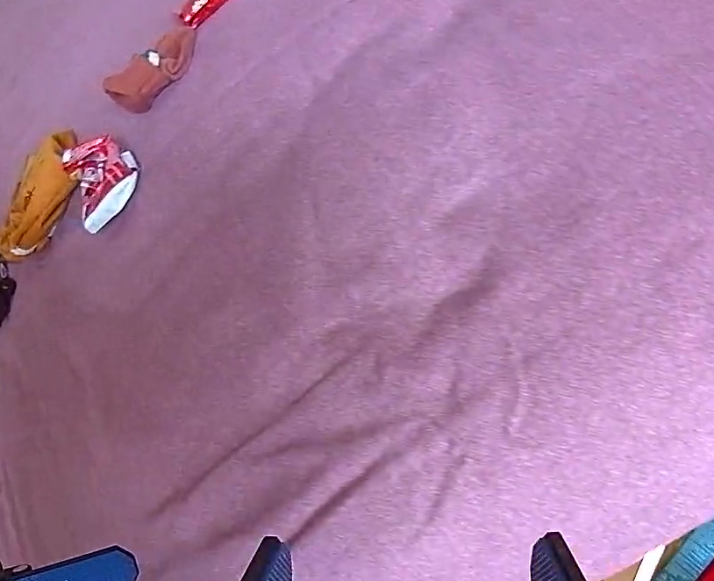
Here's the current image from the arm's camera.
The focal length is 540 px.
<question>Tell me whether the spot at (316,354) is closer to the camera than the spot at (339,29). Answer yes or no.</question>
<answer>yes</answer>
<question>Tell me whether the spot at (209,162) is closer to the camera than the spot at (642,314). Answer yes or no.</question>
<answer>no</answer>
<question>Tell me whether the spot at (426,463) is closer to the camera than the spot at (155,236). Answer yes or no.</question>
<answer>yes</answer>
<question>distance from camera to the spot at (697,276)?</question>
<answer>I'd say 192 mm.</answer>
<question>If I drew a straight line from the spot at (316,354) to the spot at (642,314), how long would it be?</question>
<answer>I'd say 162 mm.</answer>
